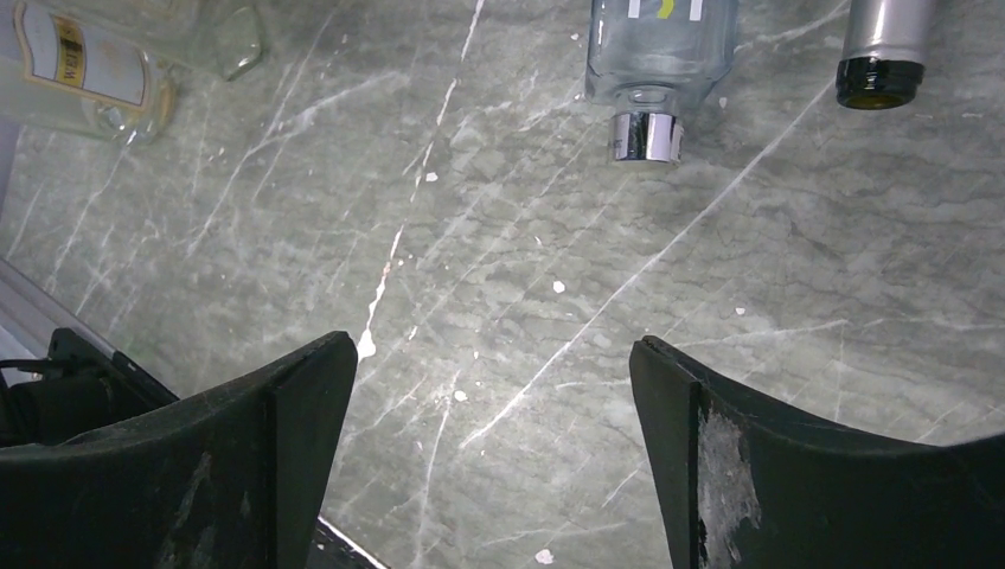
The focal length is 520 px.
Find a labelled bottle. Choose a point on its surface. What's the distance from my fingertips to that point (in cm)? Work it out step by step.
Where the fingertips would meet: at (491, 346), depth ≈ 14.9 cm
Labelled bottle: at (660, 40), depth ≈ 21.0 cm
Forward = object depth - fingertip depth = 21.0 - 14.9 = 6.1 cm
Right of the fingertips ≈ 6.7 cm
Down from the fingertips ≈ -11.8 cm
Total distance = √(forward² + right² + down²) = √(6.1² + 6.7² + (-11.8)²) = 14.9 cm
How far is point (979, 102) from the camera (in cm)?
22.3
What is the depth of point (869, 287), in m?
0.24
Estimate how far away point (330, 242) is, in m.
0.37
